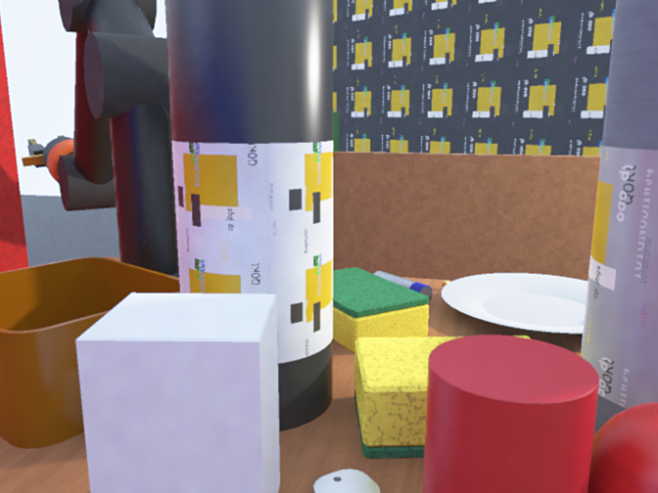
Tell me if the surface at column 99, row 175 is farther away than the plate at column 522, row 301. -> yes
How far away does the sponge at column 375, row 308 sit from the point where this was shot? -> From the look of it, the sponge at column 375, row 308 is 42.6 cm from the camera.
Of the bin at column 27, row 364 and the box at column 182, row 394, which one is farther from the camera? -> For the box at column 182, row 394 versus the bin at column 27, row 364, the deeper object is the bin.
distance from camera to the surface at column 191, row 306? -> The camera sees the surface at column 191, row 306 at a depth of 23.7 cm.
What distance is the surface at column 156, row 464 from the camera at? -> The depth of the surface at column 156, row 464 is 21.4 cm.
